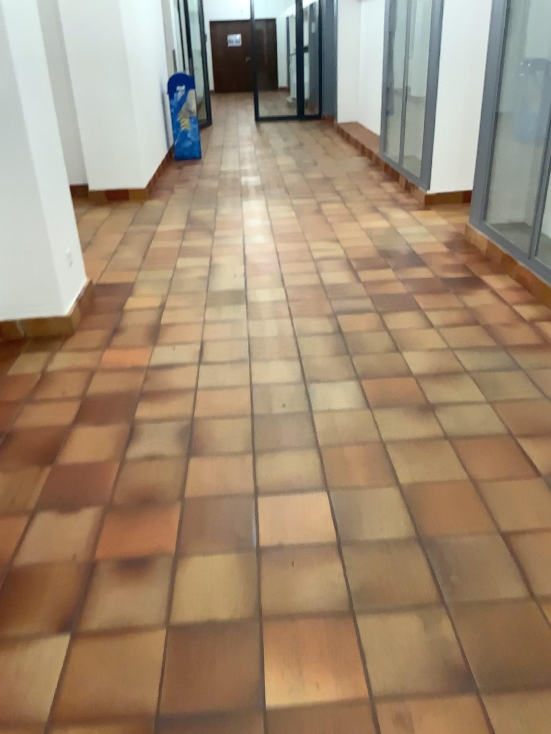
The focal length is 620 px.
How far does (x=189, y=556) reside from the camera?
73.7 inches

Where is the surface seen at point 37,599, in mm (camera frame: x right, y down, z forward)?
(-670, 680, 1742)

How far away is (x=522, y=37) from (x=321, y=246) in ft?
6.27

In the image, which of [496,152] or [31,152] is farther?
[496,152]

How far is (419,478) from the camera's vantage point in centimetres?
217

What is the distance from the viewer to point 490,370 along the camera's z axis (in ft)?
9.43

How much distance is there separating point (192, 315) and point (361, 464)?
1.68m

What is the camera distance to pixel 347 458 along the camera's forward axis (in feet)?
7.50

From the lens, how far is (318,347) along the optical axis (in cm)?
315

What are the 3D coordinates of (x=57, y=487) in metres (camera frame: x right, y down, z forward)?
(-0.78, 0.46, 2.21)

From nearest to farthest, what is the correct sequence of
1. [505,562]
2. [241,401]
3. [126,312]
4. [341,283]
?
[505,562] < [241,401] < [126,312] < [341,283]

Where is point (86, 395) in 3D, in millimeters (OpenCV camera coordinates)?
(-850, 166, 2783)

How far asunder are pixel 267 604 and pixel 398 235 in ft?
12.2

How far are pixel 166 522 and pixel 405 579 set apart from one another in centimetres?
77

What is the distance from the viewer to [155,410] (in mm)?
2648

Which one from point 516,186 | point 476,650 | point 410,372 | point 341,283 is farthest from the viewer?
point 516,186

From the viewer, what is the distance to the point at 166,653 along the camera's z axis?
5.14 feet

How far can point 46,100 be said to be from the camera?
128 inches

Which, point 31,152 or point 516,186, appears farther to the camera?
point 516,186

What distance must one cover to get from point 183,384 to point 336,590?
4.49ft

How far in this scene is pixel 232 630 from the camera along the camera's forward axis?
162cm

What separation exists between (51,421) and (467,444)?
66.9 inches

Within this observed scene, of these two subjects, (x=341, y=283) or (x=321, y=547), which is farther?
(x=341, y=283)
